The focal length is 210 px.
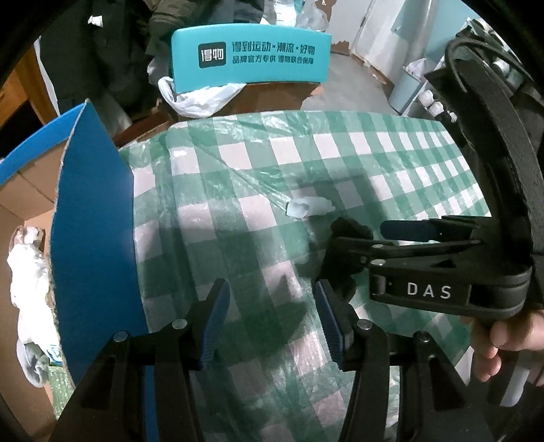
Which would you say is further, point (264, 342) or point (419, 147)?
point (419, 147)

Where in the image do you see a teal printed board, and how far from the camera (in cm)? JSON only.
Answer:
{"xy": [251, 57], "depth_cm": 31.3}

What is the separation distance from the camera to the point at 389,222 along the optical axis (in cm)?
17.7

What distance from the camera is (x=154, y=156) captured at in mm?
192

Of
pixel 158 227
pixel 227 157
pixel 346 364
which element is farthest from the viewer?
pixel 227 157

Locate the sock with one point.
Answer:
(331, 265)

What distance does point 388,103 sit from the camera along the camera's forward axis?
1.038 metres

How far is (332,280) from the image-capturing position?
17.1 cm

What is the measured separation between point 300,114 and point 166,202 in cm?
19.1

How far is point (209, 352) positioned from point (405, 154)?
367 mm

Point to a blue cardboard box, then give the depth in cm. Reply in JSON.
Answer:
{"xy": [94, 238], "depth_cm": 9.4}

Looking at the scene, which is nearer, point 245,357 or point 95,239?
point 95,239

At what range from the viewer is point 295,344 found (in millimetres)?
154

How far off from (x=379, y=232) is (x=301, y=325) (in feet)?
0.464

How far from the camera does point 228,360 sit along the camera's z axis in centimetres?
13.2

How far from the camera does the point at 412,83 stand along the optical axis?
79.3cm

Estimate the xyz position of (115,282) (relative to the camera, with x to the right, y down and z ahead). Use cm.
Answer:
(-10.7, 4.1, 11.0)

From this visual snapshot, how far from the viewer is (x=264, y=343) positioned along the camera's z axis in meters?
0.148

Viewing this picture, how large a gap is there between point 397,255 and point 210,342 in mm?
101

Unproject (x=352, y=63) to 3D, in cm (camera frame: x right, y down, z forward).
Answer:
(62.7, -124.4, 121.4)
